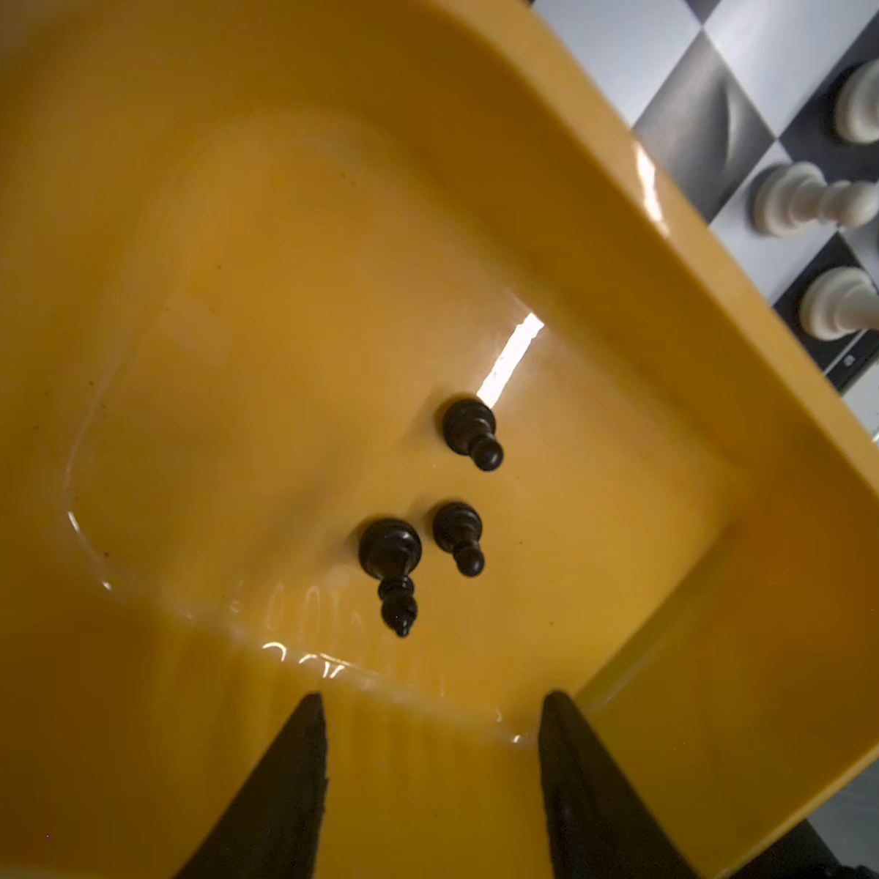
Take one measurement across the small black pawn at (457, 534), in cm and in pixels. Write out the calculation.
Real span ≈ 2.2 cm
Endpoints: (456, 501), (460, 571)
Span in the image = √((460 − 456)² + (571 − 501)²) = 70 px
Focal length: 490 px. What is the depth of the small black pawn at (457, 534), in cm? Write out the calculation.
Distance from the camera = focal length × real span / span in the image = 490 × 2.2 / 70 = 15.4 cm
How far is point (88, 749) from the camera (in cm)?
11.5
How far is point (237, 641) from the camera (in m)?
0.158
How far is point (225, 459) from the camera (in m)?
0.135
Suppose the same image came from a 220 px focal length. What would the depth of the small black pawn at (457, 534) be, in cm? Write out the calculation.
Distance from the camera = focal length × real span / span in the image = 220 × 2.2 / 70 = 6.9 cm
